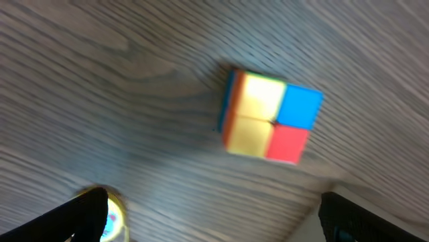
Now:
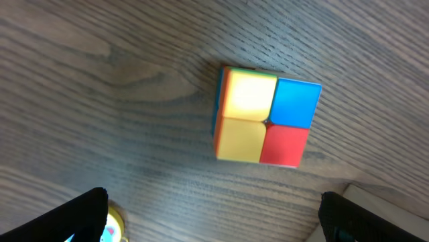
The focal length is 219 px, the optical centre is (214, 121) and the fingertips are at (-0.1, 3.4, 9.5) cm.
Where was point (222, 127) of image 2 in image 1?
[233, 123]
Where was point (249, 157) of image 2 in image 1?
[255, 152]
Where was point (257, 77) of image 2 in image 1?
[269, 82]
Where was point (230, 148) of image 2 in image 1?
[238, 143]
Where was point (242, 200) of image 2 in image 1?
[239, 194]
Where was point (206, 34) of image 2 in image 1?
[219, 37]
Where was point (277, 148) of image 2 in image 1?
[280, 145]
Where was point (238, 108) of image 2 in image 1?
[249, 107]
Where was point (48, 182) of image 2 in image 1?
[53, 168]
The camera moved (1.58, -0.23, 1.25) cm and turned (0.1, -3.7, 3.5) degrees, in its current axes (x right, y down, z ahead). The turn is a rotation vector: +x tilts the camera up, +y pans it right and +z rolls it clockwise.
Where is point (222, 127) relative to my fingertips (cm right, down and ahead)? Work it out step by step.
Match in image 1: (233, 123)
Lens distortion: small
Corrected for the turn = (233, 123) rotated by (-0.1, 3.7, -3.5) degrees = (247, 122)
Disparity in x = 247 - 222 = 25 px
Pixels from centre = 247 - 214 = 33 px
Depth = (focal length * move right - pixels from centre * move ahead) / disparity = (219 * 1.58 - 33 * 1.25) / 25 = (346.02 - 41.25) / 25 = 304.77 / 25 = 12.2 cm
Right of the camera = (x - centre x) * depth / focal length = (222 - 214) * 12.2 / 219 = 0.4 cm
Down from the camera = (y - centre y) * depth / focal length = (127 - 121) * 12.2 / 219 = 0.3 cm
From the fingertips = (right, down, depth) - fingertips = (0.4, 0.3, 12.2) - (-0.1, 3.4, 9.5) = (0.5, -3.1, 2.7) cm
Between the fingers? no
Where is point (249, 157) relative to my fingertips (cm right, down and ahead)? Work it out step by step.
Match in image 1: (255, 152)
Lens distortion: small
Corrected for the turn = (255, 152) rotated by (-0.1, 3.7, -3.5) degrees = (272, 150)
Disparity in x = 272 - 249 = 23 px
Pixels from centre = 272 - 214 = 58 px
Depth = (focal length * move right - pixels from centre * move ahead) / disparity = (219 * 1.58 - 58 * 1.25) / 23 = (346.02 - 72.5) / 23 = 273.52 / 23 = 11.9 cm
Right of the camera = (x - centre x) * depth / focal length = (249 - 214) * 11.9 / 219 = 1.9 cm
Down from the camera = (y - centre y) * depth / focal length = (157 - 121) * 11.9 / 219 = 2.0 cm
From the fingertips = (right, down, depth) - fingertips = (1.9, 2.0, 11.9) - (-0.1, 3.4, 9.5) = (2.0, -1.4, 2.4) cm
Between the fingers? no
